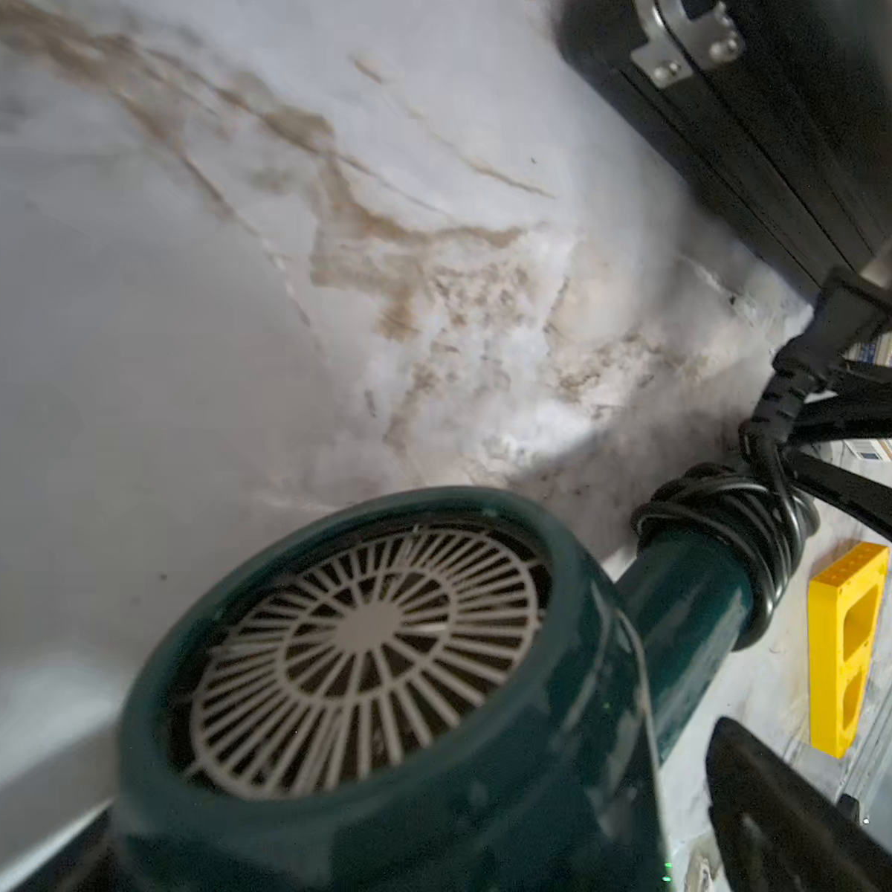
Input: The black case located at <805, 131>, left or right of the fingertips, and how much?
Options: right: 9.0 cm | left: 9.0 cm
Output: right: 9.0 cm
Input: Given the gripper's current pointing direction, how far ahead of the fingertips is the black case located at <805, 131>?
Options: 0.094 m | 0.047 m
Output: 0.094 m
